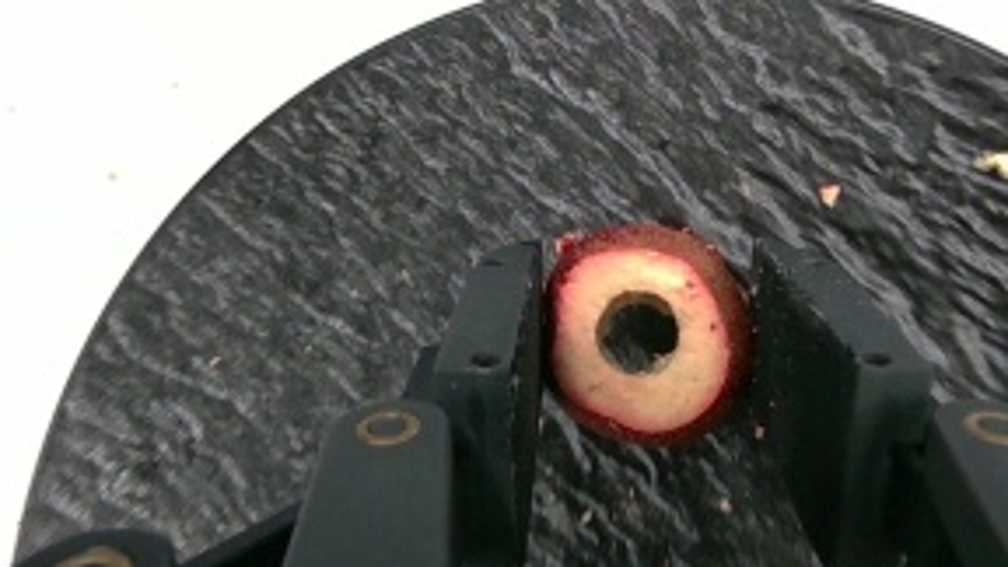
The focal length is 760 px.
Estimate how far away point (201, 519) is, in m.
0.132
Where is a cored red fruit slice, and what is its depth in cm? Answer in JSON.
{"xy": [649, 316], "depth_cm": 9.6}
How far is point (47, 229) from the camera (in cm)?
16.7
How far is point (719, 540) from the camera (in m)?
0.123
